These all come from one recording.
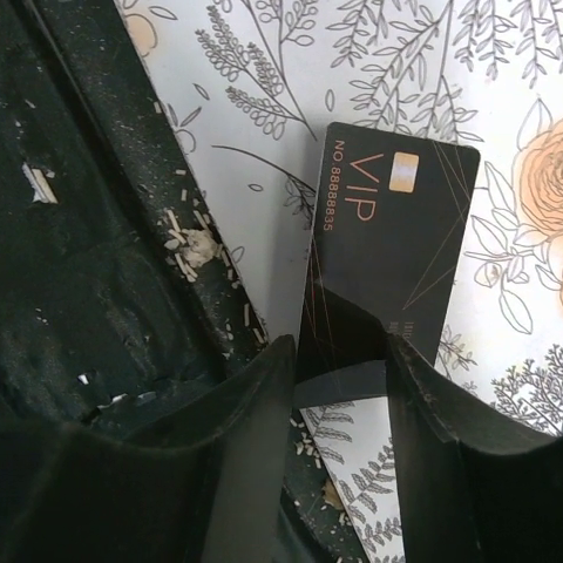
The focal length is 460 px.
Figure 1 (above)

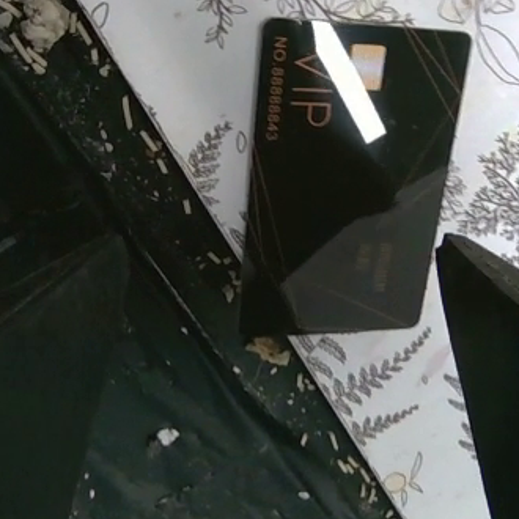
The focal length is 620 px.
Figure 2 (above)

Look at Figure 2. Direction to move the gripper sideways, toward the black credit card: right.
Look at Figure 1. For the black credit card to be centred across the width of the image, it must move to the left.
